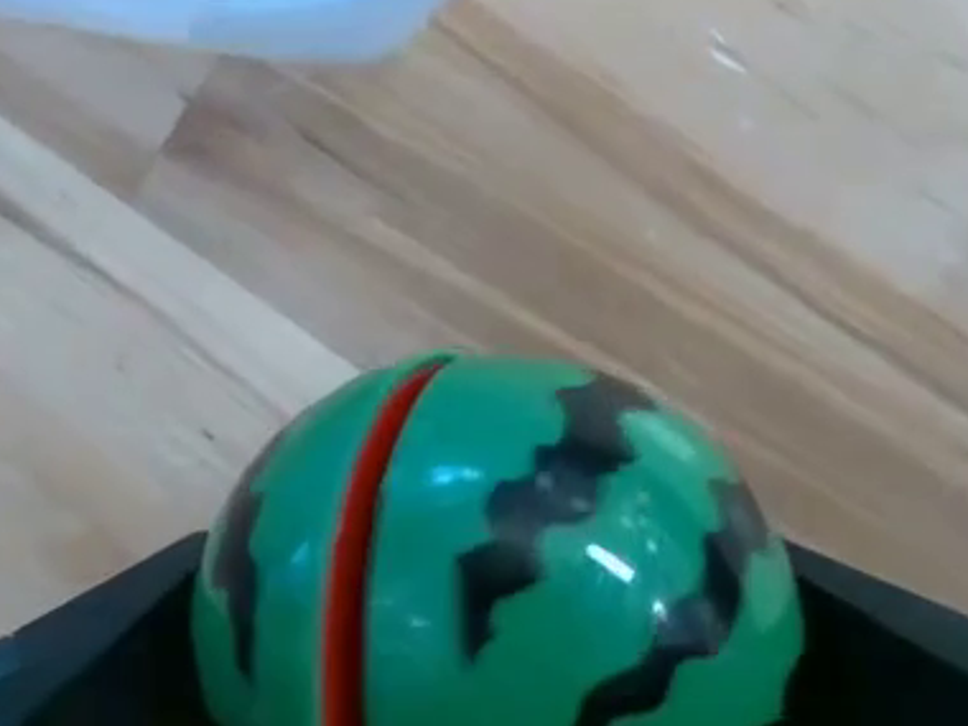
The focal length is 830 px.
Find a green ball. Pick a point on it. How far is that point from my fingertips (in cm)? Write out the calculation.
Where the fingertips would meet: at (482, 565), depth ≈ 10.9 cm
Green ball: at (503, 635), depth ≈ 6.8 cm
Ahead = object depth - fingertip depth = 6.8 - 10.9 = -4.1 cm
Right of the fingertips ≈ -0.2 cm
Down from the fingertips ≈ -0.1 cm
Total distance = sqrt(ahead^2 + right^2 + down^2) = sqrt((-4.1)^2 + (-0.2)^2 + (-0.1)^2) = 4.1 cm
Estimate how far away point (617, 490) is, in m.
0.072
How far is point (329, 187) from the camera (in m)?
0.124
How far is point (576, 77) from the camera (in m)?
0.120
